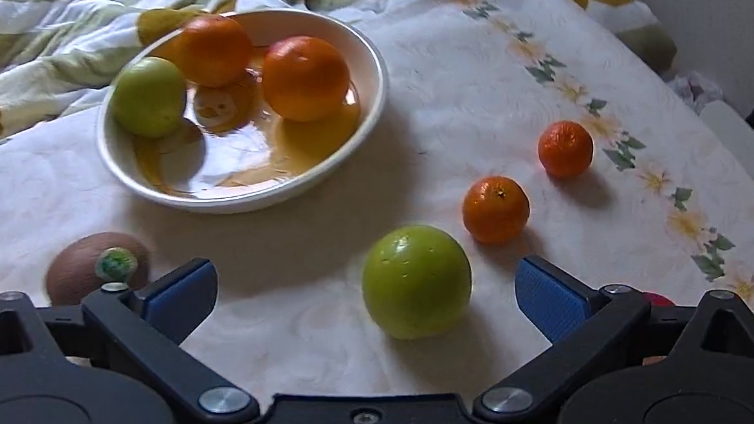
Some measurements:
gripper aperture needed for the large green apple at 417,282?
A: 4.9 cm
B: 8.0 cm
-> A
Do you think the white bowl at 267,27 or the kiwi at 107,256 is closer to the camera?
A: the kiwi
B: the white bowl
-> A
